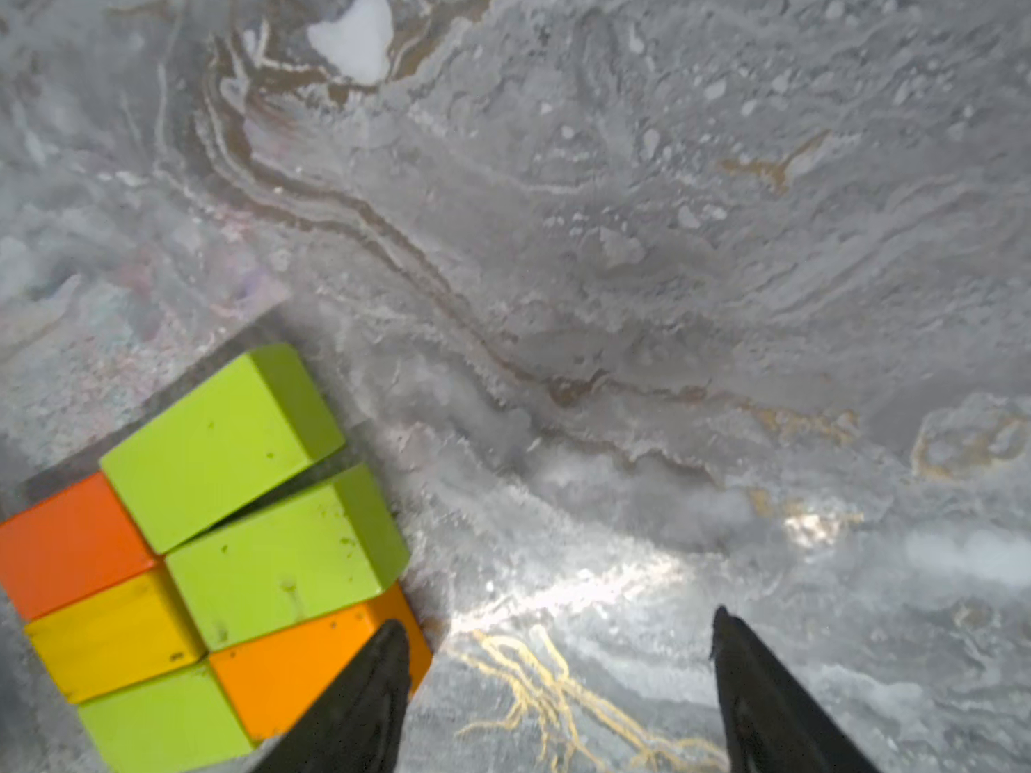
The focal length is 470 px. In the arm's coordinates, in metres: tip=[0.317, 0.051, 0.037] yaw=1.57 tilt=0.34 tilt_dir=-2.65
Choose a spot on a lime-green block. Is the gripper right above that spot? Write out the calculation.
Lime-green block: pixel (249, 429)
Where the gripper would land: (587, 567)
Offset right in the picture ≈ -0.083 m
Offset up in the picture ≈ 0.035 m
Picture right, in the arm's axes = (cos(yaw), sin(yaw)) = (cos(1.57), sin(1.57)) = (0.001, 1.000)
Picture up, in the arm's axes = (-sin(yaw), cos(yaw)) = (-1.000, 0.001)
Move = offset right × picture right + offset up × picture up = -0.083 × (0.001, 1.000) + 0.035 × (-1.000, 0.001) = (-0.035, -0.083) m
Goal = tip + move = (0.317, 0.051) + (-0.035, -0.083) = (0.282, -0.032) m
Distance to move = √((-0.035)² + (-0.083)²) = 0.090 m
Lined up (within 0.02 m)? 0.090 ≥ 0.02, so no
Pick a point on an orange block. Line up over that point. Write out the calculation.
Orange block: pixel (68, 548)
Where the gripper would land: (587, 567)
Offset right in the picture ≈ -0.148 m
Offset up in the picture ≈ -0.001 m
Picture right, in the arm's axes = (cos(yaw), sin(yaw)) = (cos(1.57), sin(1.57)) = (0.001, 1.000)
Picture up, in the arm's axes = (-sin(yaw), cos(yaw)) = (-1.000, 0.001)
Move = offset right × picture right + offset up × picture up = -0.148 × (0.001, 1.000) + (-0.001) × (-1.000, 0.001) = (0.001, -0.148) m
Goal = tip + move = (0.317, 0.051) + (0.001, -0.148) = (0.318, -0.097) m
Distance to move = √(0.001² + (-0.148)²) = 0.148 m
Lined up already (within 0.02 m)? 0.148 ≥ 0.02, so no
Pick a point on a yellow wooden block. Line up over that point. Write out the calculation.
Yellow wooden block: pixel (120, 637)
Where the gripper would land: (587, 567)
Offset right in the picture ≈ -0.139 m
Offset up in the picture ≈ -0.028 m
Picture right, in the arm's axes = (cos(yaw), sin(yaw)) = (cos(1.57), sin(1.57)) = (0.001, 1.000)
Picture up, in the arm's axes = (-sin(yaw), cos(yaw)) = (-1.000, 0.001)
Move = offset right × picture right + offset up × picture up = -0.139 × (0.001, 1.000) + (-0.028) × (-1.000, 0.001) = (0.028, -0.139) m
Goal = tip + move = (0.317, 0.051) + (0.028, -0.139) = (0.345, -0.088) m
Distance to move = √(0.028² + (-0.139)²) = 0.142 m
Lined up already (within 0.02 m)? 0.142 ≥ 0.02, so no
